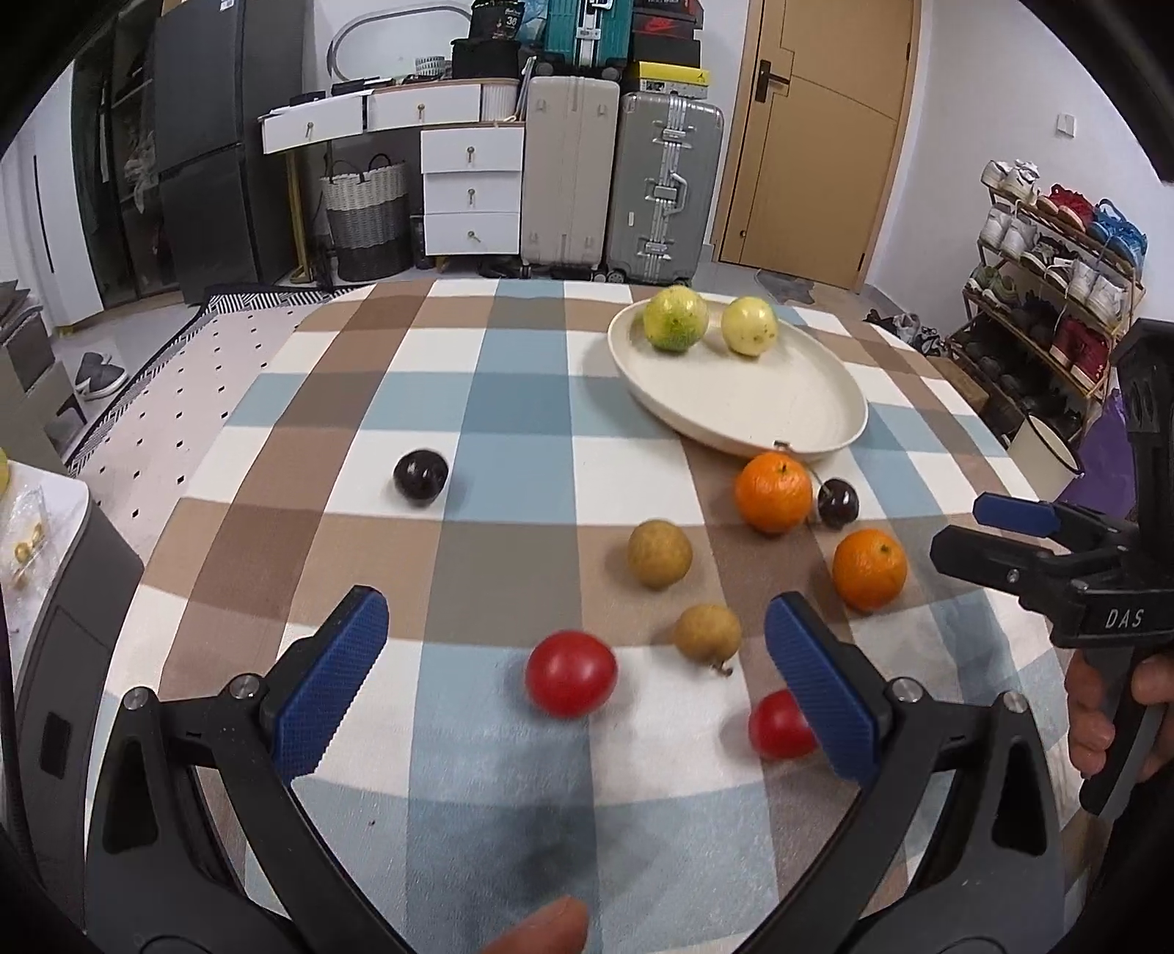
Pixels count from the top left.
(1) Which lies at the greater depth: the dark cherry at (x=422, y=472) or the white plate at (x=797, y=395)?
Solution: The white plate
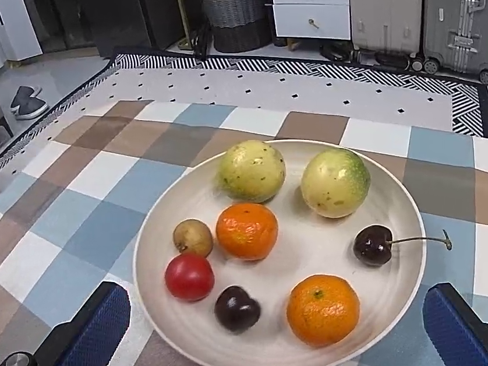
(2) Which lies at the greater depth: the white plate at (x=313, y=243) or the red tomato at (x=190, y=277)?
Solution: The white plate
